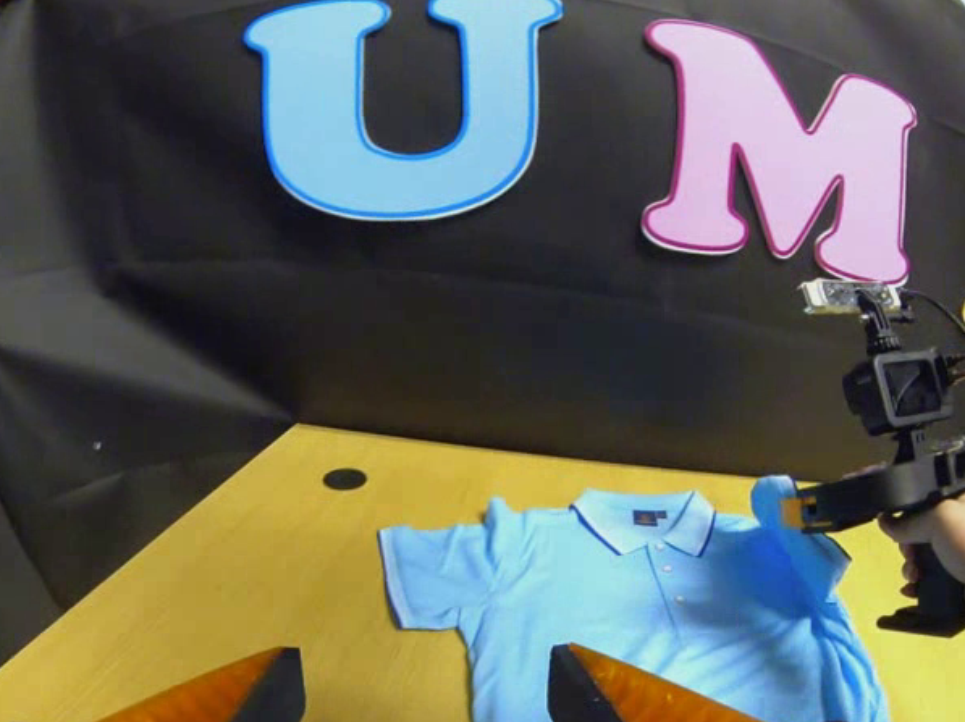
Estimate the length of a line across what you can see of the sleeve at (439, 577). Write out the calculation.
Physical size ≈ 10.2 cm
Endpoints: (384, 578), (496, 576)
Apparent size = √((496 − 384)² + (578 − 576)²) = 112 px
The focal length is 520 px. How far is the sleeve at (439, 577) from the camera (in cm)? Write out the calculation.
Distance = focal length × physical size / apparent size = 520 × 10.2 / 112 = 47.4 cm
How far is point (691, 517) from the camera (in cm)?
54.3
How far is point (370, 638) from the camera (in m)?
0.37
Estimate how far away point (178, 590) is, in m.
0.41
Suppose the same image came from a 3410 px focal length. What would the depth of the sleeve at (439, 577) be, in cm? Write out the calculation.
Distance = focal length × physical size / apparent size = 3410 × 10.2 / 112 = 310.6 cm
